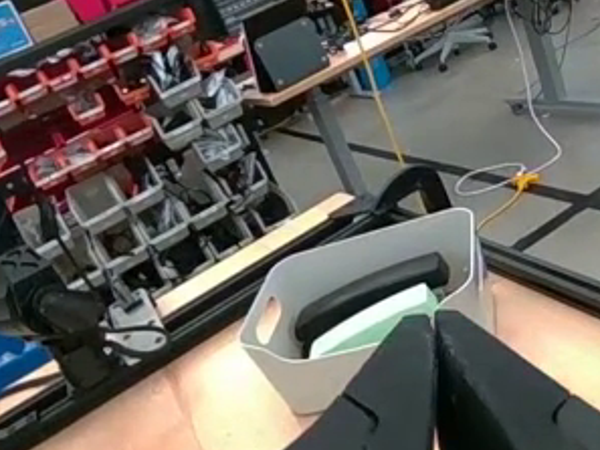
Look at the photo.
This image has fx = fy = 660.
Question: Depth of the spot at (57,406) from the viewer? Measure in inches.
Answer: The spot at (57,406) sits about 27.7 in away.

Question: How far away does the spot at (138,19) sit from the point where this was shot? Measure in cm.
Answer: 225.8 cm from the camera.

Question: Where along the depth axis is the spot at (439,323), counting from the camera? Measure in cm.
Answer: Roughly 9.9 cm from the viewpoint.

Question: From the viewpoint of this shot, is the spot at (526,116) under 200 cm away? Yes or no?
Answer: No.

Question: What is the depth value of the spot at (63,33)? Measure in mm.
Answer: Roughly 2193 mm from the viewpoint.

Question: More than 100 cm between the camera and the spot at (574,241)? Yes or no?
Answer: Yes.

